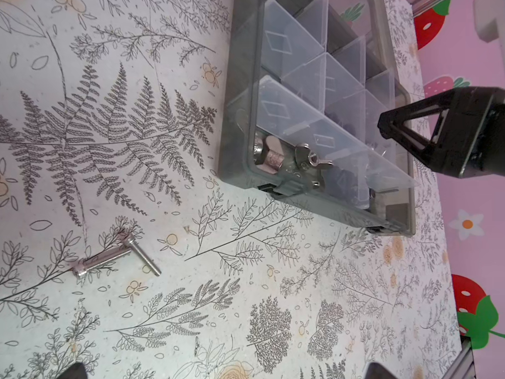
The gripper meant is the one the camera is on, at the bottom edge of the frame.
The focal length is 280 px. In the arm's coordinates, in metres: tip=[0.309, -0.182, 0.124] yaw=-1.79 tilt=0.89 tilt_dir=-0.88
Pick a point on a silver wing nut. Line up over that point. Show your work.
Silver wing nut: pixel (311, 158)
Where the gripper would land: (126, 323)
Offset right in the picture ≈ 0.185 m
Offset up in the picture ≈ 0.146 m
Picture right, in the arm's axes = (cos(yaw), sin(yaw)) = (cos(-1.79), sin(-1.79)) = (-0.217, -0.976)
Picture up, in the arm's axes = (-sin(yaw), cos(yaw)) = (0.976, -0.217)
Move = offset right × picture right + offset up × picture up = 0.185 × (-0.217, -0.976) + 0.146 × (0.976, -0.217) = (0.102, -0.212) m
Goal = tip + move = (0.309, -0.182) + (0.102, -0.212) = (0.411, -0.394) m
Length of the move = √(0.102² + (-0.212)²) = 0.235 m
Lined up to begin with (within 0.02 m)? 0.235 ≥ 0.02, so no
